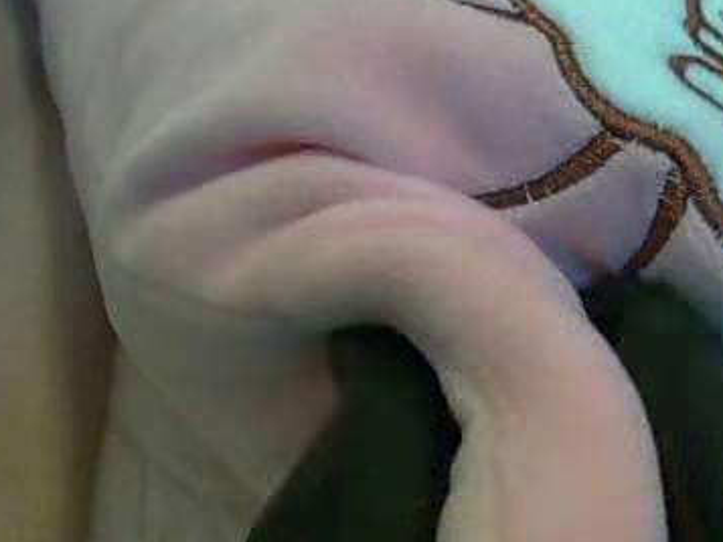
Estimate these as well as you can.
Estimate how far the point at [612, 201] lies from the point at [175, 290] in the physical scene.
Answer:
52 millimetres
Depth to the point at [211, 118], please.
Answer:
101 millimetres
Is the point at [612, 201] more than 40 millimetres from where the picture was taken?
Answer:
Yes
does the point at [300, 112] sit further than 190 millimetres away from the lens
Answer:
No
What distance separates the point at [175, 290] from the camera?
Answer:
100 millimetres
